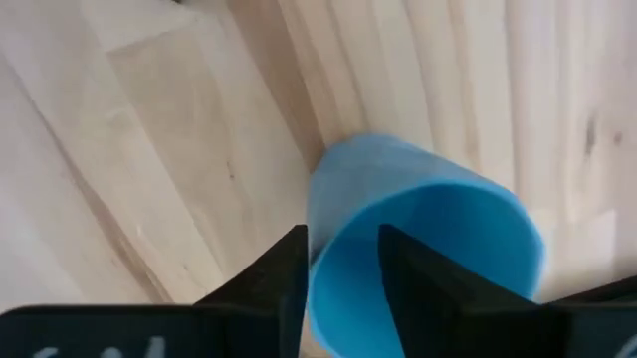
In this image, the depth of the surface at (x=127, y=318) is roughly 3 cm.
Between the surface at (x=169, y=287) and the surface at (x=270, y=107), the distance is 14 cm.
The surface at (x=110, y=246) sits 20 cm from the camera.
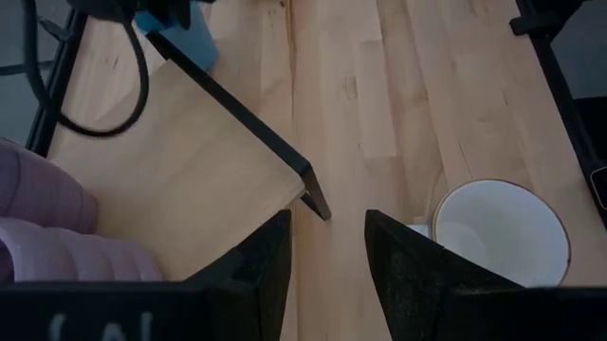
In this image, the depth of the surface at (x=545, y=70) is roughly 40 cm.
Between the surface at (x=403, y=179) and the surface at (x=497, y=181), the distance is 14 cm.
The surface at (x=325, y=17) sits 48 cm from the camera.
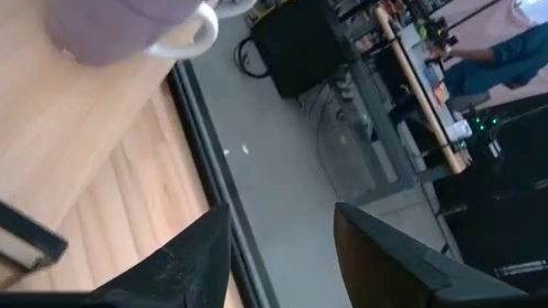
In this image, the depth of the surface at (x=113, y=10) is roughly 21 cm.
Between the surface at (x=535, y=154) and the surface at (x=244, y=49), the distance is 265 cm.
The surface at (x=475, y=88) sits 283 cm from the camera.
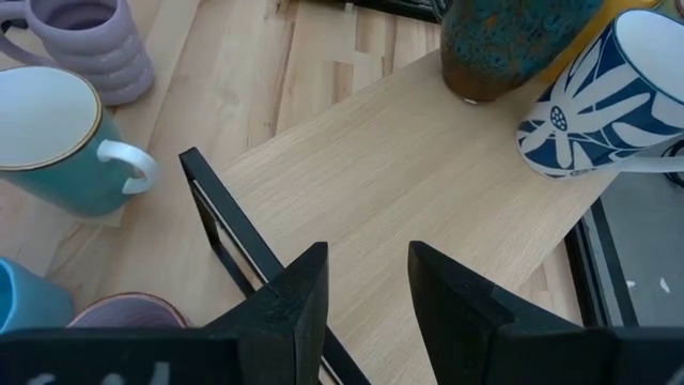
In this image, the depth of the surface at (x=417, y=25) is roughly 57 cm.
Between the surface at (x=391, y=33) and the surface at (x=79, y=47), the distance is 42 cm.
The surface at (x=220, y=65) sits 46 cm from the camera.
